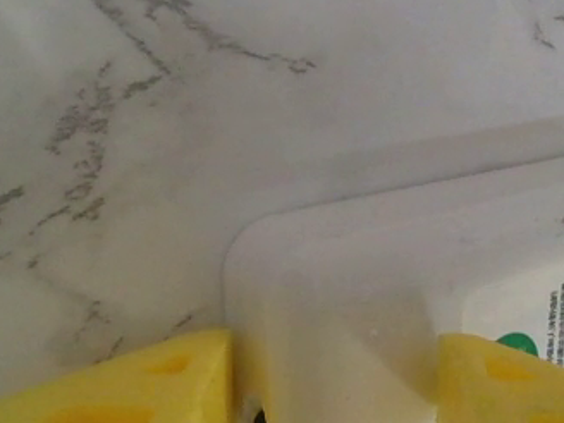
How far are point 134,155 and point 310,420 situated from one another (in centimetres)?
3.9

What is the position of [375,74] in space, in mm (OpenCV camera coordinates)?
(14, -20, 98)

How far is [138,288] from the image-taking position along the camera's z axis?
87 mm

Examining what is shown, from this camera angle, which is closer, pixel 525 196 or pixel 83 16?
pixel 83 16

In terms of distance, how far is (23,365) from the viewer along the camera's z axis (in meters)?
0.082

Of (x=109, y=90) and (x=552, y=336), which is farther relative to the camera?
(x=552, y=336)

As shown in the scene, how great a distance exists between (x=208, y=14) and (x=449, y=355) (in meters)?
0.053

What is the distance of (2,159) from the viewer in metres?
0.075

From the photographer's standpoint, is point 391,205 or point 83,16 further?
point 391,205

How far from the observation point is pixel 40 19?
73 mm

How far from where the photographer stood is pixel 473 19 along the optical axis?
0.105 meters

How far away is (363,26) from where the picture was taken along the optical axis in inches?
3.73

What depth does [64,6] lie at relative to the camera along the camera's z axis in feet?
0.244

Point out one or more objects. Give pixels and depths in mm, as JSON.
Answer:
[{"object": "remote control", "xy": [472, 267], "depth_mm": 92}]

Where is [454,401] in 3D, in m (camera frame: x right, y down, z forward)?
(0.021, 0.023, 0.081)

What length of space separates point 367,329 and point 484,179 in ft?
0.126

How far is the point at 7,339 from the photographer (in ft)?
0.265

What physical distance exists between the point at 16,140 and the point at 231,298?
0.034m
